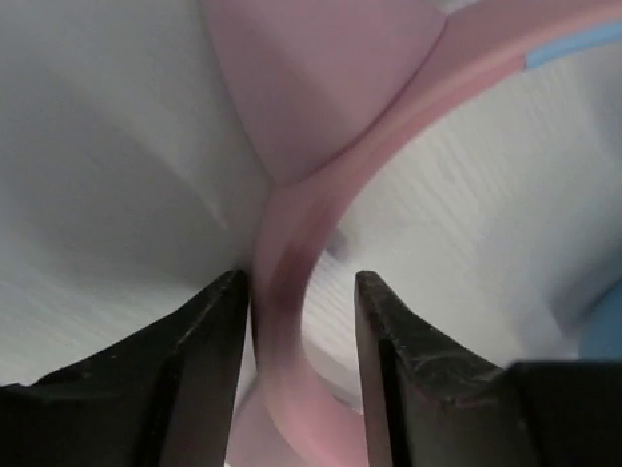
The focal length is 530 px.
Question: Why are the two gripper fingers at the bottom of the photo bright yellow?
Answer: They aren't yellow; they're black.

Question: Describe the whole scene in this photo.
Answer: A close-up, slightly blurry view shows a curved pink object with a pointed pink piece joined to its outer side, resting on or above a pale greyish surface. Two dark gripper fingers reach in from the bottom, on either side of the pink band. Bits of blue are visible toward the right edge.

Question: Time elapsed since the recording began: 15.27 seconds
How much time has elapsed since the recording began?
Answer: 15.27 seconds have elapsed since the recording began.

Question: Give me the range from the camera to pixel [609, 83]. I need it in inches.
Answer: Approximately 5.8 in

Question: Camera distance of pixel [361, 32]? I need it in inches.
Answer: Approximately 4.2 in

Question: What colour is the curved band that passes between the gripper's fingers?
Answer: The curved band is pink.

